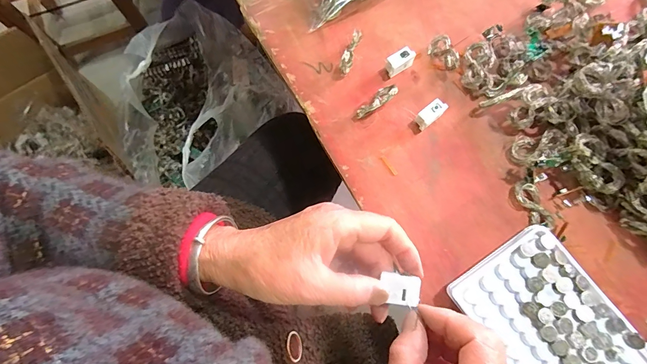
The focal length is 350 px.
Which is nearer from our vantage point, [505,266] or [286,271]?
[286,271]

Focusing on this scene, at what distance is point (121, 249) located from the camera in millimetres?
230

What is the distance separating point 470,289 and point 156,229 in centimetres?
23.5

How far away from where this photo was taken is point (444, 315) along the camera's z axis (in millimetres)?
205

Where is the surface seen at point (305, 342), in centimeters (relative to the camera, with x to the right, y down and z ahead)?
(-1.6, 14.2, 31.0)

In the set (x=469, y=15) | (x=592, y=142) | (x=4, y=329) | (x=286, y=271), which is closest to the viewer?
(x=4, y=329)

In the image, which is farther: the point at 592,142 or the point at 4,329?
the point at 592,142

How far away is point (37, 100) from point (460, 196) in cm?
98.0

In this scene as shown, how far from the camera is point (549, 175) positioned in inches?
12.29

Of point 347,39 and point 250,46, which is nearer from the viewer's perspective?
point 347,39

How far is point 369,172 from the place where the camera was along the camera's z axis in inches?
12.58

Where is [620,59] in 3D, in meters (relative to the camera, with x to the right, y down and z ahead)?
(0.246, -0.102, 0.289)

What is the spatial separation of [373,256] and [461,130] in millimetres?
163

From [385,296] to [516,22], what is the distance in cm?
31.8

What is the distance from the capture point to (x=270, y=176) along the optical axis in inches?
17.17

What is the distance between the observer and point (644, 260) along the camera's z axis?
0.959 feet

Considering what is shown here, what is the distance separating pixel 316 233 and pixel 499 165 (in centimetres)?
19.6

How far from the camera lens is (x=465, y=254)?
0.30m

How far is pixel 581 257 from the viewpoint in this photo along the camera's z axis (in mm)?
292

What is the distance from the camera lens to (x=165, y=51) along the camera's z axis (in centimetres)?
79.8

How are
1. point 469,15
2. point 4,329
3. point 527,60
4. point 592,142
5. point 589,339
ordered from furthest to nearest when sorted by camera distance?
point 469,15
point 527,60
point 592,142
point 589,339
point 4,329

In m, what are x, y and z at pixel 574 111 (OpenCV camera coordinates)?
(0.220, -0.062, 0.306)

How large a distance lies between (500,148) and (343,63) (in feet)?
0.55
